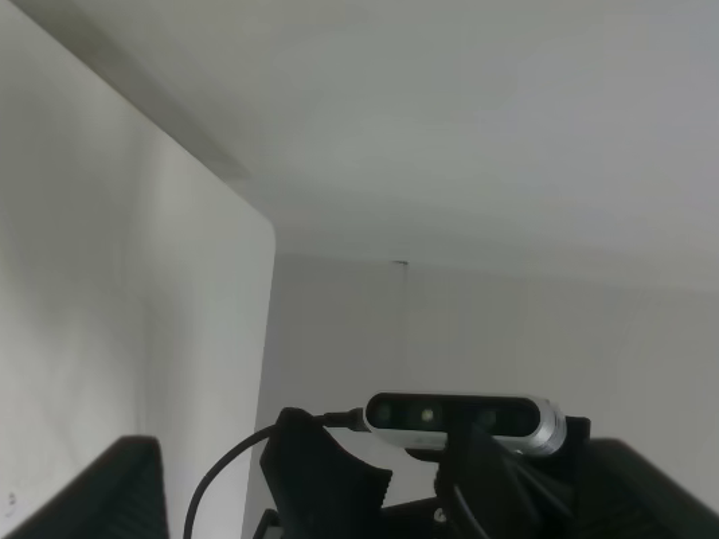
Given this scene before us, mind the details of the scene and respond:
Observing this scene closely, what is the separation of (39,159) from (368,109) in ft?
0.702

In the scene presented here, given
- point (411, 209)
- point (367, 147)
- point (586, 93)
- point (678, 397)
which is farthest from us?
point (678, 397)

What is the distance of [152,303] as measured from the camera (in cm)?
51.3

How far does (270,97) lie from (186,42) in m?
0.075

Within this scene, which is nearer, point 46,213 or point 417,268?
point 46,213

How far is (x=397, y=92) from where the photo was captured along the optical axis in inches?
19.15

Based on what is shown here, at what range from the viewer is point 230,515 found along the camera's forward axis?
713 mm

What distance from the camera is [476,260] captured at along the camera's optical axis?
84.5cm

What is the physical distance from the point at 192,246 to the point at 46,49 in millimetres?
222

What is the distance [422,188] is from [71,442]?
0.337 metres

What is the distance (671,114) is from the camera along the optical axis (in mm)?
486

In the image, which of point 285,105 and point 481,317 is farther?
point 481,317

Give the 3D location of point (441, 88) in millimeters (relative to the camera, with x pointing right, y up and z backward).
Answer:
(48, 105, -475)

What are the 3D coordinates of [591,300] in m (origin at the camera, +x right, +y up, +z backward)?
(0.249, -0.033, -0.885)

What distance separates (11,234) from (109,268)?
10.2 cm

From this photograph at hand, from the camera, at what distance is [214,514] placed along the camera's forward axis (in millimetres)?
665

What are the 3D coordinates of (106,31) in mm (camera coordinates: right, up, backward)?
(-140, 131, -450)

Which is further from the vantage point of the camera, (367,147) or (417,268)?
(417,268)

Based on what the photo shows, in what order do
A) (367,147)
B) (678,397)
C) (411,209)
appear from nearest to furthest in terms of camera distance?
1. (367,147)
2. (411,209)
3. (678,397)

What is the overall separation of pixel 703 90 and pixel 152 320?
1.146 ft

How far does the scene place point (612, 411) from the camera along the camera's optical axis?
2.853 feet

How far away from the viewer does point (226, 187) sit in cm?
63.8

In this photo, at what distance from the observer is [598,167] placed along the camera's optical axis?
1.884 ft
